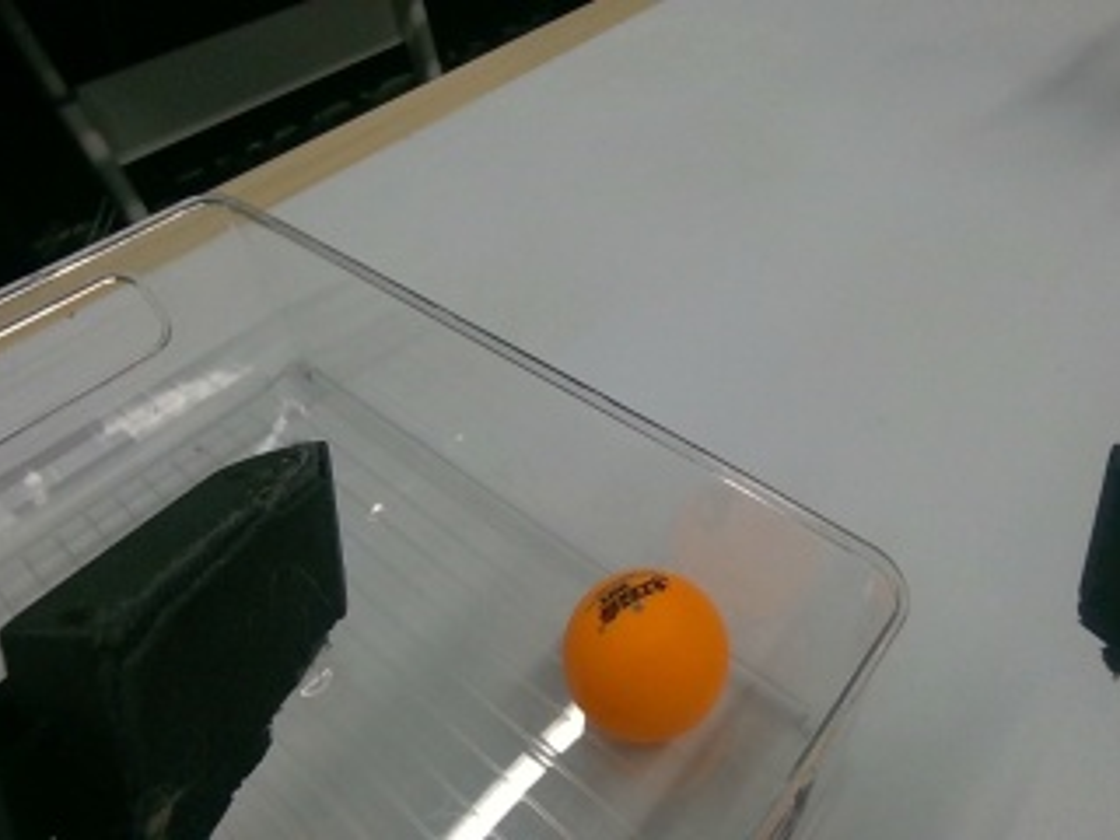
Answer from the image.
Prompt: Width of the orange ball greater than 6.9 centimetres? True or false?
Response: false

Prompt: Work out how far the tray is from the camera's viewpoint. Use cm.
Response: about 31.3 centimetres

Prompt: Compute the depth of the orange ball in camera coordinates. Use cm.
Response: about 17.0 centimetres

